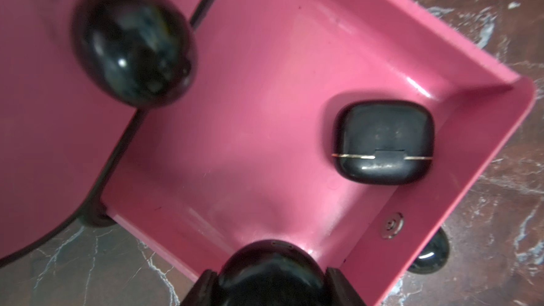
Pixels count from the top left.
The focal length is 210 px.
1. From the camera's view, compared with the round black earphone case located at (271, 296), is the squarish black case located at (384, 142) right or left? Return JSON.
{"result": "right"}
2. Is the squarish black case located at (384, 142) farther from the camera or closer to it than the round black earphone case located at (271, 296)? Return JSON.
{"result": "farther"}
